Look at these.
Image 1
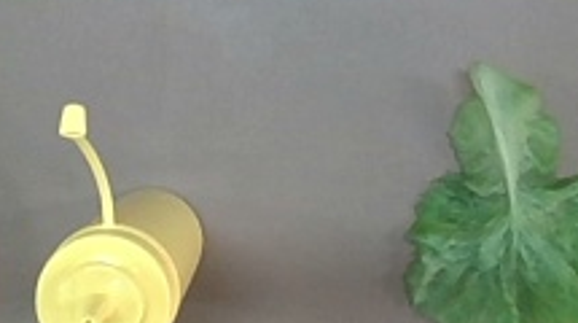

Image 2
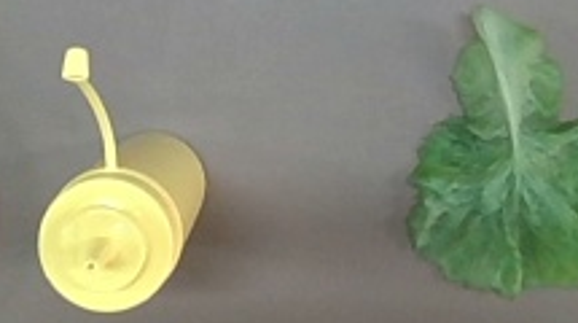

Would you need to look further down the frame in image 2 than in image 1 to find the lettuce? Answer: no
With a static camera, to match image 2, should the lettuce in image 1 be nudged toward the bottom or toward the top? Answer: toward the top
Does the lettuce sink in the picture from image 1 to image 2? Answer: no
